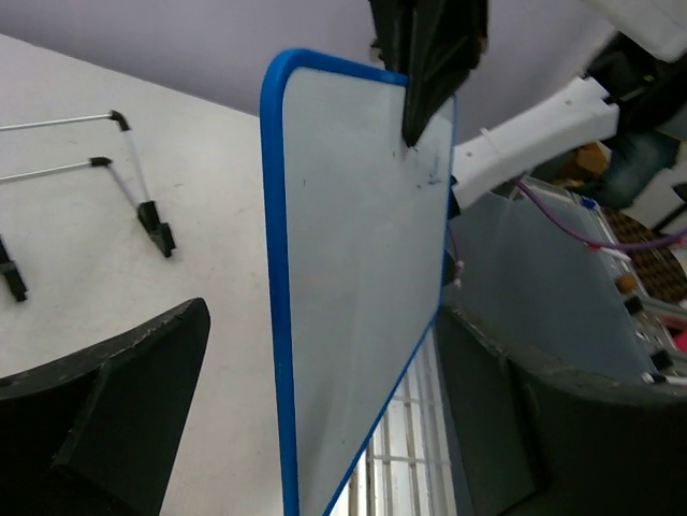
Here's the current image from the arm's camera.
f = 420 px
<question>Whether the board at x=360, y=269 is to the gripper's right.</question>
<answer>yes</answer>
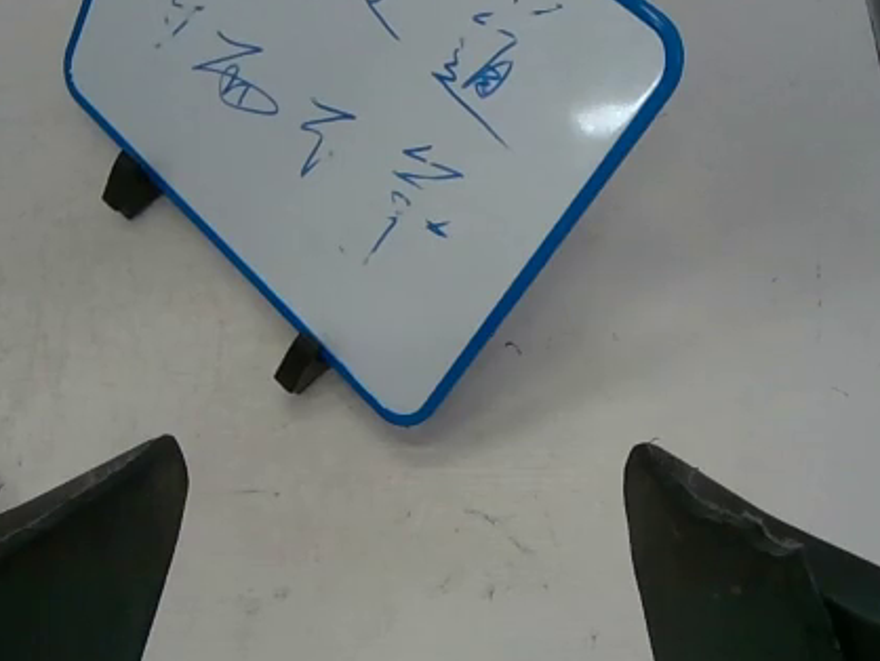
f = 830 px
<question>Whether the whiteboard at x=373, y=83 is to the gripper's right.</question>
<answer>no</answer>
